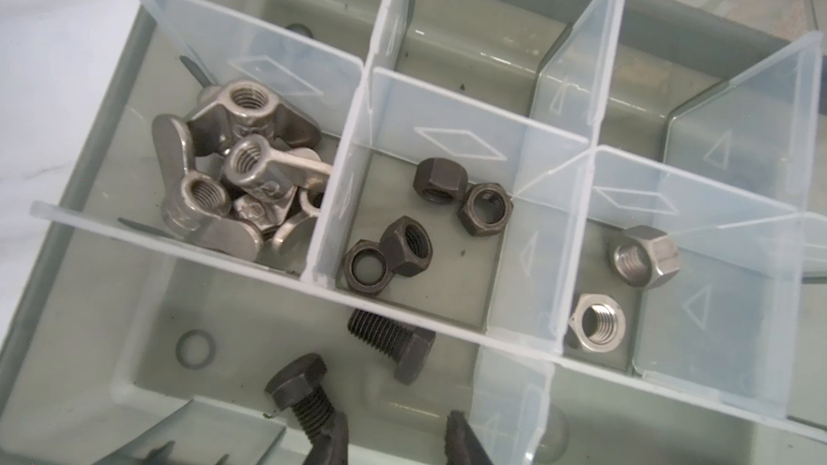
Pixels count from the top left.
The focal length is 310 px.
In the pointing direction, the distance still to close between the jaws and the black screw at (x=298, y=386) is 0.023 meters.
The lateral offset of the black screw at (x=298, y=386) from the gripper fingertips is 0.036 meters left.
